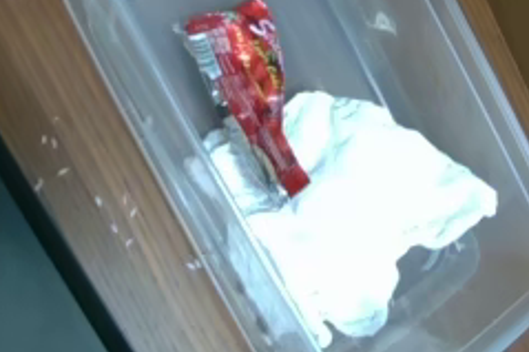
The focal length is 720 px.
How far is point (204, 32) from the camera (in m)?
0.47
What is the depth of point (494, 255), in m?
0.50
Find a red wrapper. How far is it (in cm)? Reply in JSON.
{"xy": [231, 36], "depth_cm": 46.5}
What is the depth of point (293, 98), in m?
0.48
